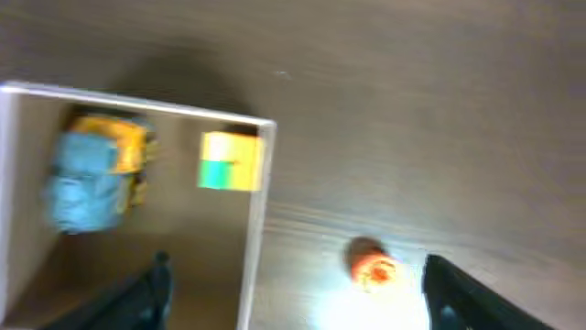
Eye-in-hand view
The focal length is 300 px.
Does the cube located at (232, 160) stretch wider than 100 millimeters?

no

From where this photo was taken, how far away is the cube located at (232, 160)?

275 millimeters

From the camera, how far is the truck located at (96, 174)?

243 millimeters

